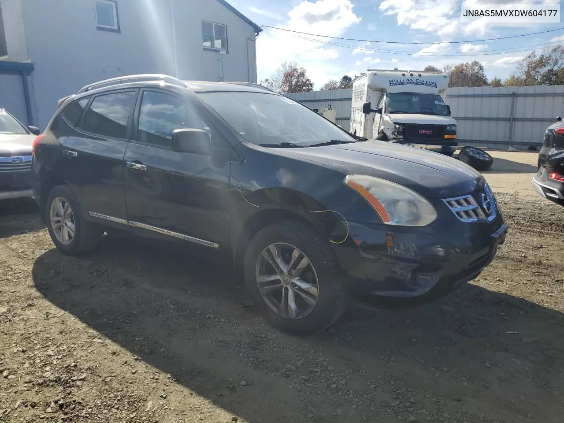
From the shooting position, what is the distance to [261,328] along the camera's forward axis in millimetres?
3367

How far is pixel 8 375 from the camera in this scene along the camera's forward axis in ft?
9.22

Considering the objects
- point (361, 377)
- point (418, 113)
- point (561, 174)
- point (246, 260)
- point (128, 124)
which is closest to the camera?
point (361, 377)

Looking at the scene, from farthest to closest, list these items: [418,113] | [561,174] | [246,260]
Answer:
[418,113]
[561,174]
[246,260]

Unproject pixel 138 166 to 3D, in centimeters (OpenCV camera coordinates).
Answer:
(-124, -39, 393)

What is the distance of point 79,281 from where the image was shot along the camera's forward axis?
4328mm

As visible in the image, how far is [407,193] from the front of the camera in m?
2.88

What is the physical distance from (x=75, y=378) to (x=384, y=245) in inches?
80.5

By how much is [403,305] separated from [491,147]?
1982 cm

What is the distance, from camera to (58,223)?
500 centimetres

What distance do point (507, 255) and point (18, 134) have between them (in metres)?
8.18

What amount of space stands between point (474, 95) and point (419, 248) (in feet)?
66.1

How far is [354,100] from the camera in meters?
16.9

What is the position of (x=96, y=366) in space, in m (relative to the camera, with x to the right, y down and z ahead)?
(-1.18, 0.99, 2.89)

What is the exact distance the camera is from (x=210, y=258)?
3646mm

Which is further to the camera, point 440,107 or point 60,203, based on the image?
point 440,107

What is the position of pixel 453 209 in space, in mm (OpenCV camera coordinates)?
(1094, -13, 2914)

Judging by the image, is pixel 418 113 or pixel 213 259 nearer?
pixel 213 259

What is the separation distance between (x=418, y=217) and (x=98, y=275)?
3163 mm

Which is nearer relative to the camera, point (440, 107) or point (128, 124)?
point (128, 124)

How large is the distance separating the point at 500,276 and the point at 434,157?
1.40m

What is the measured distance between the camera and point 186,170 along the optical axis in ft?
11.8

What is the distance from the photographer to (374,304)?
2.90 meters
